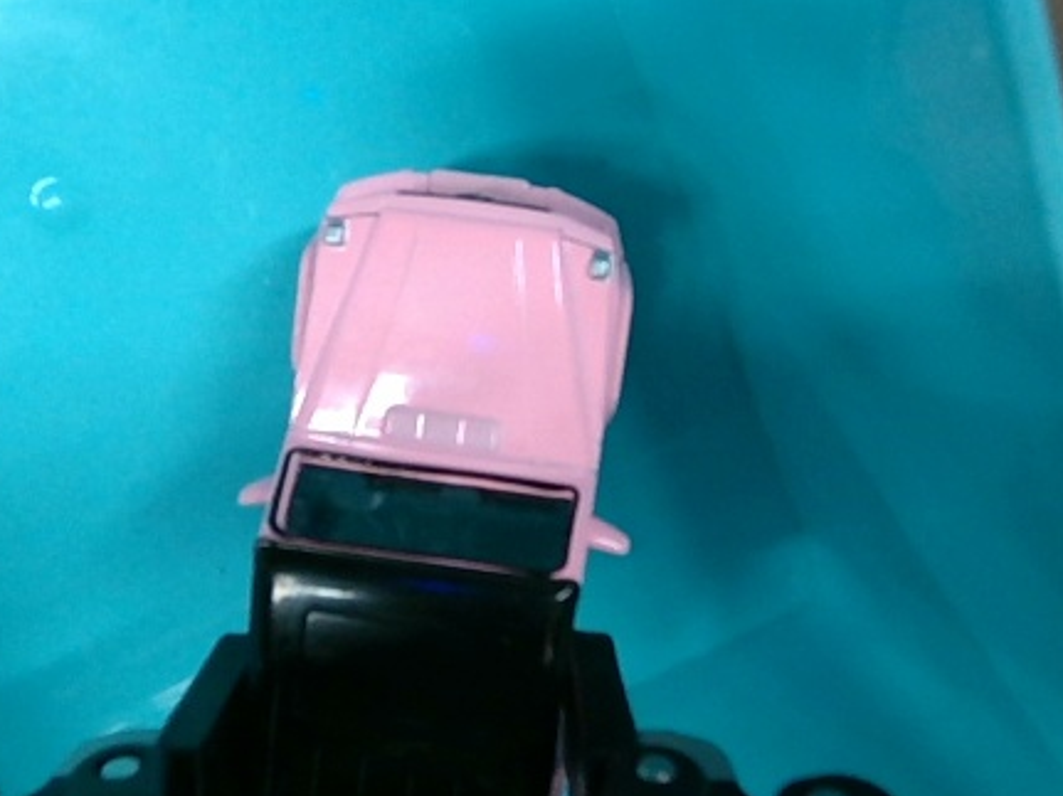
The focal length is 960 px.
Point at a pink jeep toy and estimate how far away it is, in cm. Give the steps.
Position in the image: (462, 309)
Endpoints: (430, 558), (477, 176)
Size in the image = sqrt((477 - 430)^2 + (558 - 176)^2) = 385 px
Actual size: about 6.3 cm
Depth = focal length * actual size / size in the image = 960 * 6.3 / 385 = 15.7 cm
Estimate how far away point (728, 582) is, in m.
0.23
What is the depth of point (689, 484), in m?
0.22
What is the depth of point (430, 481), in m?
0.14
